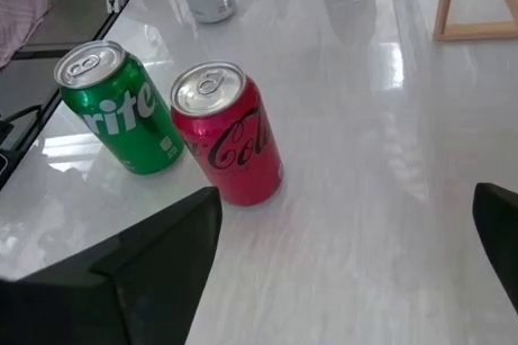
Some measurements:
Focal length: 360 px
> Would the red Coca-Cola can at pixel <219, 117> come within reach after the fingertips travel 10 in straight toward it? Yes or no?
Yes
> The green can at pixel <109, 93> left or right of gripper?
Left
